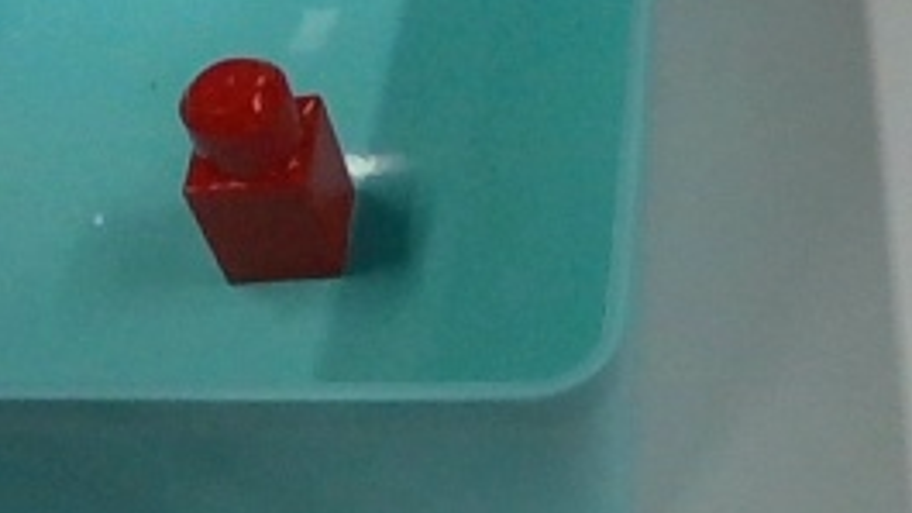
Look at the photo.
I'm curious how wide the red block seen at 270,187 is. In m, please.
0.038 metres.
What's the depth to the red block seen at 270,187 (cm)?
32.9 centimetres.
